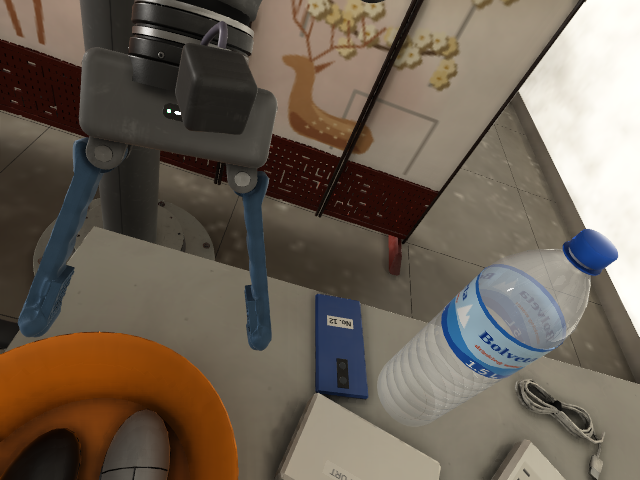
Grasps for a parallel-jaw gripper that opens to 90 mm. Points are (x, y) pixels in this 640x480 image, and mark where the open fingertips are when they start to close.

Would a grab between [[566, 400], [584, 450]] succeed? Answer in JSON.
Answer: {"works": true}

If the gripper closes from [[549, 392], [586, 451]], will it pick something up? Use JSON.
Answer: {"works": true}

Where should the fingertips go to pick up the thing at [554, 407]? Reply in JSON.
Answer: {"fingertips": [[569, 437], [571, 401]]}

